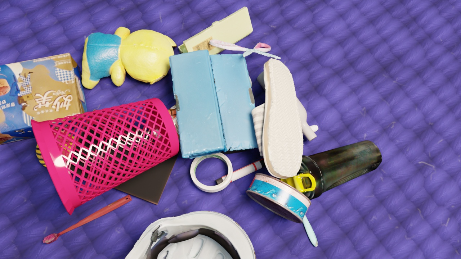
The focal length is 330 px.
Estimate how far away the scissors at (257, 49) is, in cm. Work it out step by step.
Opposite edges: (209, 41), (280, 58)
True size parallel to the image plane ≈ 17.3 cm
Size in pixels = sqrt((280 - 209)^2 + (58 - 41)^2) = 73 px
Distance from the camera = focal length * true size / size in pixels = 330 * 17.3 / 73 = 78.2 cm
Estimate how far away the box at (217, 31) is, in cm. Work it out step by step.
Opposite edges: (180, 52), (248, 11)
True size parallel to the image plane ≈ 19.7 cm
Size in pixels = sqrt((248 - 180)^2 + (52 - 11)^2) = 79 px
Distance from the camera = focal length * true size / size in pixels = 330 * 19.7 / 79 = 82.3 cm
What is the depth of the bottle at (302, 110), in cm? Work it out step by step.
Opposite edges: (261, 72), (316, 136)
True size parallel to the image plane ≈ 20.0 cm
Size in pixels = sqrt((316 - 261)^2 + (136 - 72)^2) = 84 px
Distance from the camera = focal length * true size / size in pixels = 330 * 20.0 / 84 = 78.6 cm
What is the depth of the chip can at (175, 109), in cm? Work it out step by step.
Opposite edges: (168, 111), (252, 95)
True size parallel to the image plane ≈ 19.7 cm
Size in pixels = sqrt((252 - 168)^2 + (111 - 95)^2) = 86 px
Distance from the camera = focal length * true size / size in pixels = 330 * 19.7 / 86 = 75.6 cm
